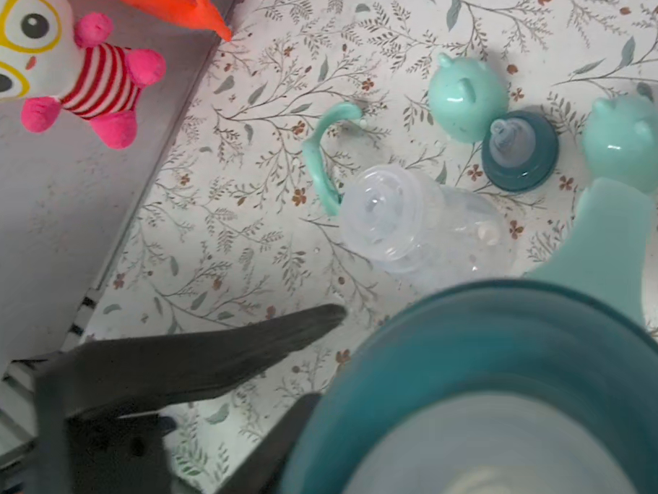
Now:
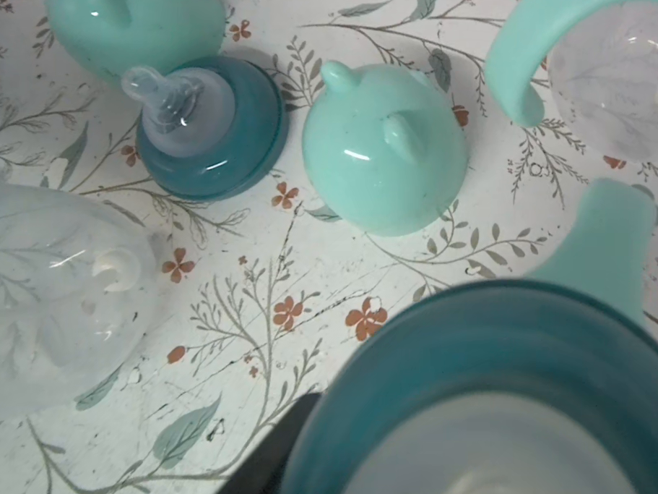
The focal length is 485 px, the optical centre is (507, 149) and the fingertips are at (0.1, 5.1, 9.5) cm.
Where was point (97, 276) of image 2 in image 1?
[481, 236]
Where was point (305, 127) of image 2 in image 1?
[578, 139]
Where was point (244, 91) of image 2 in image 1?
[536, 126]
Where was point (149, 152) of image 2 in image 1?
[492, 168]
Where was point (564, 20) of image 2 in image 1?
out of view
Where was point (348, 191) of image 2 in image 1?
[615, 169]
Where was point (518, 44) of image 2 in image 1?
out of view
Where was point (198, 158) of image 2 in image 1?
[521, 167]
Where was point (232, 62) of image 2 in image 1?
[520, 112]
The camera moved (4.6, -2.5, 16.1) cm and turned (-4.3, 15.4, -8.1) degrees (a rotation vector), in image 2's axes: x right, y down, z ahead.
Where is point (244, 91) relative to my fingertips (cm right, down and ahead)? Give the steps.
Match in image 1: (536, 126)
Lens distortion: small
With the camera's turn undone = (536, 126) rotated by (4.3, -15.4, 8.1) degrees = (410, 83)
Parallax in x = 410 - 244 = 166 px
Pixels from centre = 410 - 507 = -97 px
Depth = (focal length · move right - pixels from centre · move ahead) / parallax = (485 · 4.6 - (-97) · 16.1) / 166 = (2231 - (-1561.7)) / 166 = 3792.7 / 166 = 22.8 cm
Right of the camera ≈ -12.4 cm
Down from the camera ≈ -2.5 cm
From the fingertips = (right, down, depth) - fingertips = (-12.4, -2.5, 22.8) - (0.1, 5.1, 9.5) = (-12.5, -7.6, 13.3) cm
Between the fingers? no
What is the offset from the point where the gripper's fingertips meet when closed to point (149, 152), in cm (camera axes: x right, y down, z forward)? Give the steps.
Match in image 1: (492, 168)
Lens distortion: small
With the camera's turn undone = (492, 168) rotated by (4.3, -15.4, 8.1) degrees = (357, 120)
Parallax in x = 357 - 149 = 208 px
Pixels from centre = 357 - 507 = -150 px
Depth = (focal length · move right - pixels from centre · move ahead) / parallax = (485 · 4.6 - (-150) · 16.1) / 208 = (2231 - (-2415)) / 208 = 4646 / 208 = 22.3 cm
Right of the camera = (x - centre x) · depth / focal length = (149 - 507) · 22.3 / 485 = -16.5 cm
Down from the camera = (y - centre y) · depth / focal length = (152 - 149) · 22.3 / 485 = 0.1 cm
From the fingertips = (right, down, depth) - fingertips = (-16.5, 0.1, 22.3) - (0.1, 5.1, 9.5) = (-16.6, -5.0, 12.8) cm
Between the fingers? no
